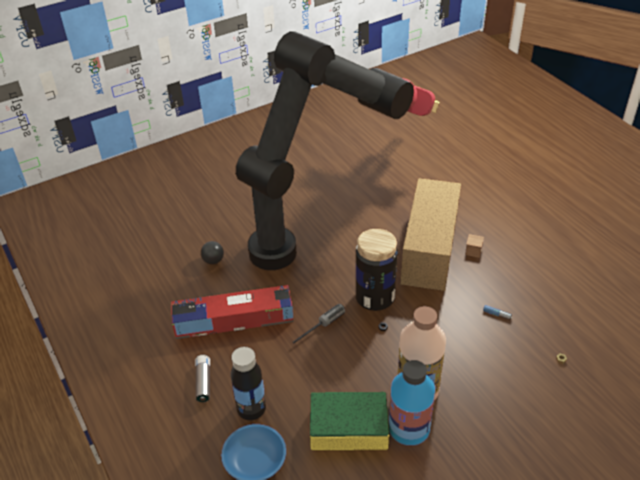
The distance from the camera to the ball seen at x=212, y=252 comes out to 1.3 m.
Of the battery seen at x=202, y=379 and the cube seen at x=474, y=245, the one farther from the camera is the cube.
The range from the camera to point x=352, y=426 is 1.0 m.
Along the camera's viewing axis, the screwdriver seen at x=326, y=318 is 1.2 m out.
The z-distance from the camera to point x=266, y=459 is 1.0 m.
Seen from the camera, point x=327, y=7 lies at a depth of 1.6 m.
